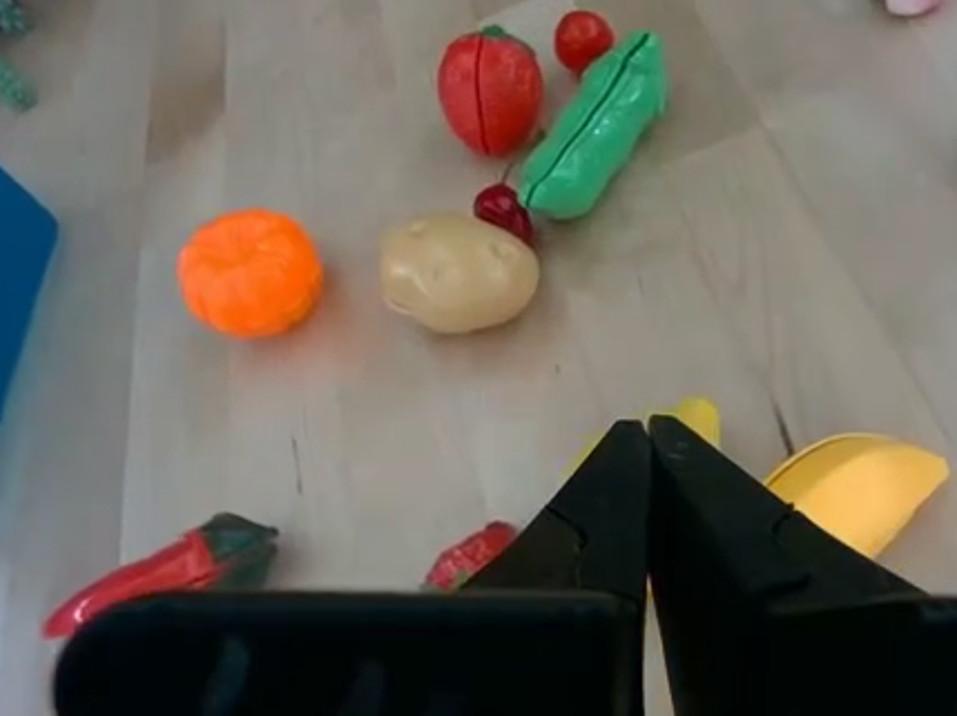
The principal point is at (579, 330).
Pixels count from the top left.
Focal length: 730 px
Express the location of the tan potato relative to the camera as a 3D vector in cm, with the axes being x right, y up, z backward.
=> [-4.1, 1.9, -24.2]
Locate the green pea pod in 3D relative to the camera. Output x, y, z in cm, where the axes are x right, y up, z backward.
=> [0.4, 7.4, -26.3]
